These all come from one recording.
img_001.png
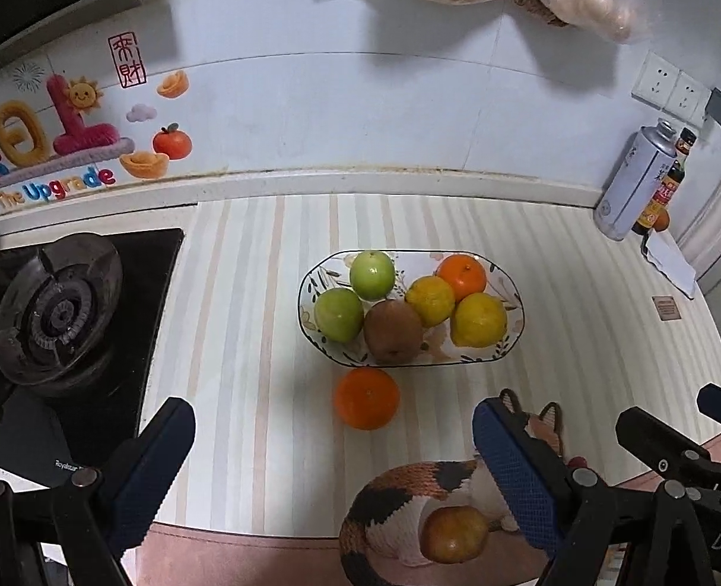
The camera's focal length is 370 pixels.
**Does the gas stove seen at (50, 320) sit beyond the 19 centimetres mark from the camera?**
yes

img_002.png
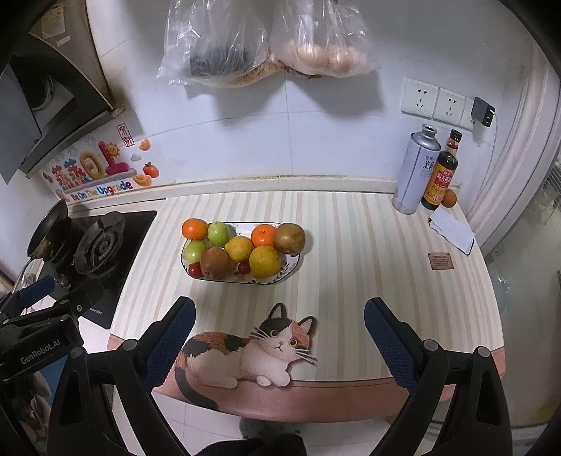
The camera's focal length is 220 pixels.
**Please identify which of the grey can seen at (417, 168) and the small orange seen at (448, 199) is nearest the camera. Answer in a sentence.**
Comparing how far the grey can seen at (417, 168) and the small orange seen at (448, 199) are from the camera, the nearer is the grey can.

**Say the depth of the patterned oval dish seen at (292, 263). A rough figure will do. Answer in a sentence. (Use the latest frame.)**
The patterned oval dish seen at (292, 263) appears at a camera distance of 44 centimetres.

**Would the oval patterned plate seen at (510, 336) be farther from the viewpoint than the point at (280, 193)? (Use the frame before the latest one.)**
no

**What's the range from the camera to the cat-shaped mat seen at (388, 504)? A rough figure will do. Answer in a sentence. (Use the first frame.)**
Along the camera's viewing axis, the cat-shaped mat seen at (388, 504) is 32 centimetres out.

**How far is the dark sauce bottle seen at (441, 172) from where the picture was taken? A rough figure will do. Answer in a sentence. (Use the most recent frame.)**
Relative to the camera, the dark sauce bottle seen at (441, 172) sits at a depth of 42 centimetres.

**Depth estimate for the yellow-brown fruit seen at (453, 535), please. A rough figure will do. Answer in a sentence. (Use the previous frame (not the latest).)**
The yellow-brown fruit seen at (453, 535) appears at a camera distance of 26 centimetres.

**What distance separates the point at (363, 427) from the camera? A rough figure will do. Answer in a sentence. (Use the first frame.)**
Looking through the camera, the point at (363, 427) is about 34 centimetres away.

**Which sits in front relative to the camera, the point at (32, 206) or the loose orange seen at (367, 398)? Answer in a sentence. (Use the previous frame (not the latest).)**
Between the loose orange seen at (367, 398) and the point at (32, 206), the nearer to the camera turns out to be the loose orange seen at (367, 398).

